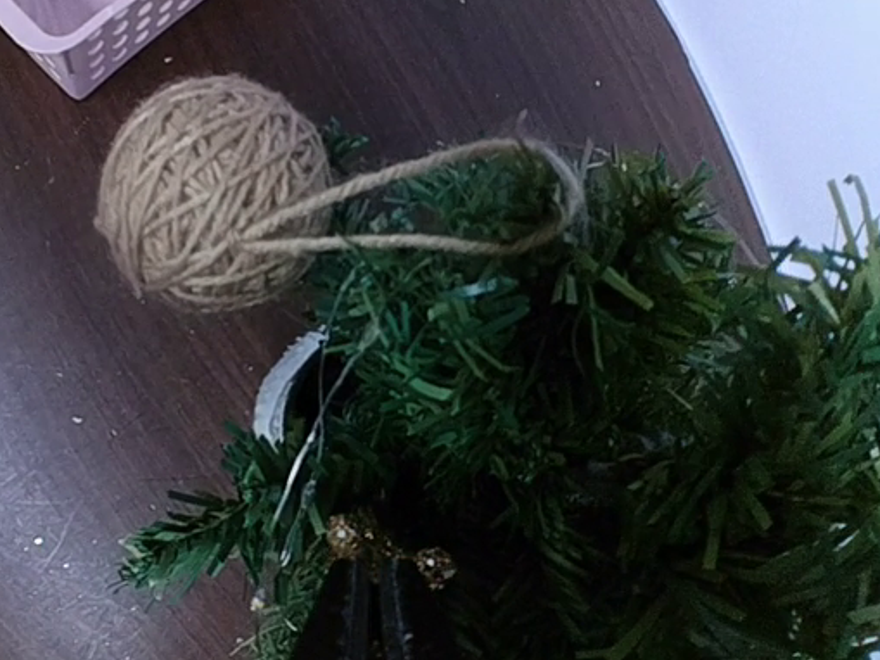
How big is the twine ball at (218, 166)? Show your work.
Actual span ≈ 5.0 cm
Endpoints: (183, 304), (241, 78)
Span in pixels = sqrt((241 - 183)^2 + (304 - 78)^2) = 233 px
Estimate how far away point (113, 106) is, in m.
0.28
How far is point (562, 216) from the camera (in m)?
0.09
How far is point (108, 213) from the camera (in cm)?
11.7
